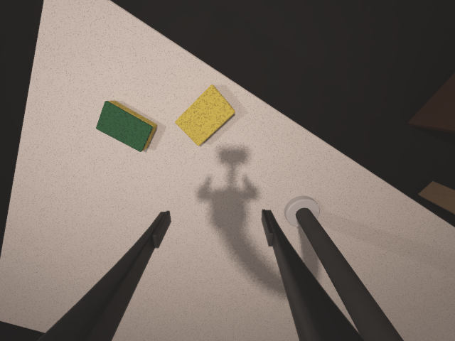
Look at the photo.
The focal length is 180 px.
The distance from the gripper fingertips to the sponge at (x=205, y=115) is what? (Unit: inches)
11.5 in away.

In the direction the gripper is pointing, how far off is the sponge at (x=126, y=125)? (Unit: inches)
Approximately 11.2 in.

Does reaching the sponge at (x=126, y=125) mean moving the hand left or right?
I'm going with left.

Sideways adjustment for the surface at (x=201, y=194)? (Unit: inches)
Best guess: 2.5 in to the left.

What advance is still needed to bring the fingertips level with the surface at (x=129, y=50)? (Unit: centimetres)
Roughly 31.4 cm.

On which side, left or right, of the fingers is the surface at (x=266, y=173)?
Right, that's it.

